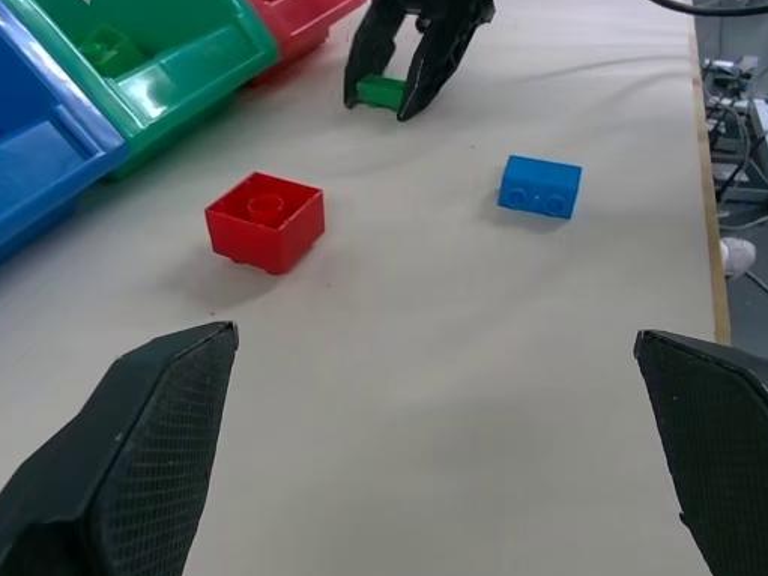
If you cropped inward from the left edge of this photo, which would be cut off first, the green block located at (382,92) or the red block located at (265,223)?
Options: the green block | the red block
the red block
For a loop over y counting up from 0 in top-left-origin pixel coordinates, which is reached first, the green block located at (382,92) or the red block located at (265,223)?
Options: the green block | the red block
the green block
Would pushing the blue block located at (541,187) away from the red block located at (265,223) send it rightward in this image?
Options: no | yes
yes
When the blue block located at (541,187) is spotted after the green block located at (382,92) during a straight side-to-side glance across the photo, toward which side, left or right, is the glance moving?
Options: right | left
right
